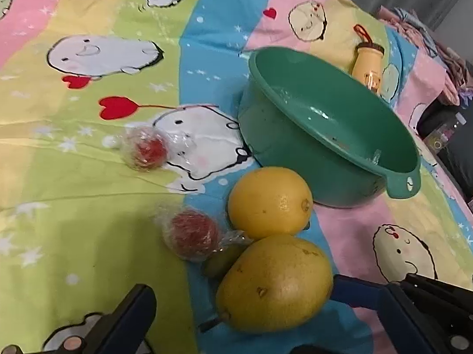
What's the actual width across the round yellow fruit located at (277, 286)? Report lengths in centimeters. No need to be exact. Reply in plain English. I'd put it at 5 centimetres.
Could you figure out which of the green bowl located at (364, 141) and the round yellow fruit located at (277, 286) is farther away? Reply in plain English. The green bowl, I'd say.
